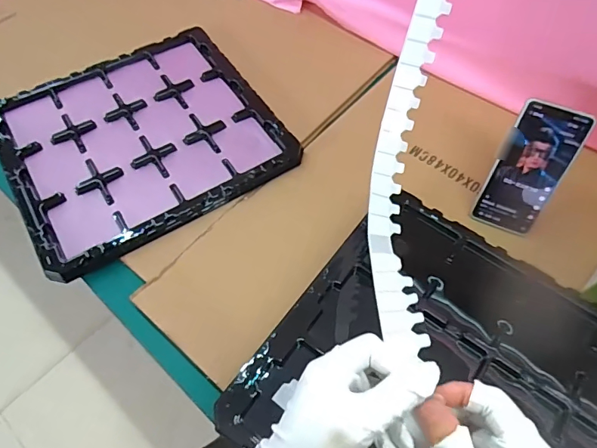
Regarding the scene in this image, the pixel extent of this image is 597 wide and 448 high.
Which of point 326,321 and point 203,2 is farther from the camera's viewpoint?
point 203,2

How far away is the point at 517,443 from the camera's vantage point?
0.269 m

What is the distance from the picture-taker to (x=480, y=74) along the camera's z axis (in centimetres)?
68.6

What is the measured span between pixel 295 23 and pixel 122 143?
397 millimetres

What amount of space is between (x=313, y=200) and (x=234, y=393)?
11.56 inches

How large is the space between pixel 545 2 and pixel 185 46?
1.827ft

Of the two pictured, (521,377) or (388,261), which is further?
(521,377)

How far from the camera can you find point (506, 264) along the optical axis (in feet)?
1.683

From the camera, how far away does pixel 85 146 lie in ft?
2.111

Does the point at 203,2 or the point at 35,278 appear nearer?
the point at 203,2

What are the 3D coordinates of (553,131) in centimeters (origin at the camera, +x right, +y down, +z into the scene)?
(30.3, -11.1, 53.1)

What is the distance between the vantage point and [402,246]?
20.54 inches

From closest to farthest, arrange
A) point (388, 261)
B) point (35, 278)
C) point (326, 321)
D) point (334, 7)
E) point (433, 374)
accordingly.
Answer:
point (433, 374), point (388, 261), point (326, 321), point (334, 7), point (35, 278)

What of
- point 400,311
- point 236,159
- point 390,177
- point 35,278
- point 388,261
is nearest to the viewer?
point 400,311

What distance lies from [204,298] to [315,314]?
0.157m

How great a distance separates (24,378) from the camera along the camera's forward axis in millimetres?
1411

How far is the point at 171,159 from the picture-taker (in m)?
0.635

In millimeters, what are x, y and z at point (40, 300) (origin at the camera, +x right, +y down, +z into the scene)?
(-841, 249, 1407)

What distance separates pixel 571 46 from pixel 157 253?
2.148 ft

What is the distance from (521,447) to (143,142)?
583mm

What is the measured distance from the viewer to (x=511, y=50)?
66.6cm

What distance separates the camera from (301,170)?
649 millimetres

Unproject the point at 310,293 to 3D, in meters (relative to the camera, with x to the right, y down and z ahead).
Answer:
(0.013, 0.077, 0.486)
